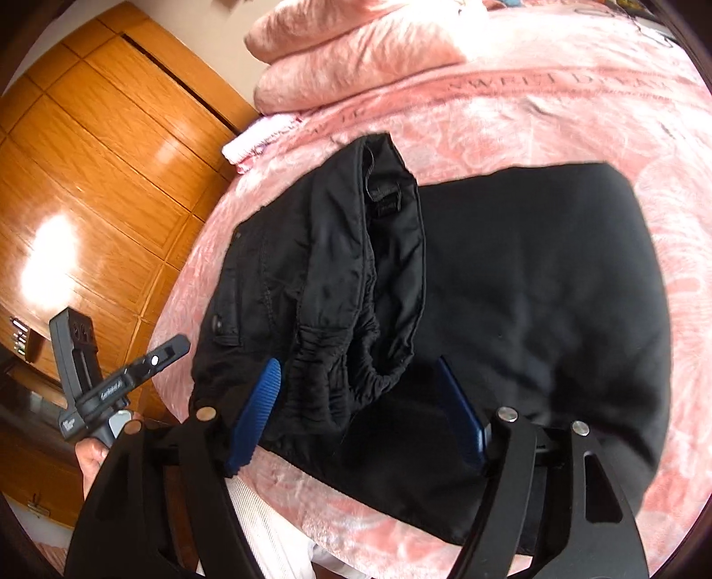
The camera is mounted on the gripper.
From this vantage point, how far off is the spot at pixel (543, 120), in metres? About 0.206 m from the camera.
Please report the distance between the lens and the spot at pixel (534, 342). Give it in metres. About 0.104 m.
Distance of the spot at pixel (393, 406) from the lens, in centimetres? 13.3 cm or so.
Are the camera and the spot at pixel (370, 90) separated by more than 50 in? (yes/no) no
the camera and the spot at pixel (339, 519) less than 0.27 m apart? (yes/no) yes
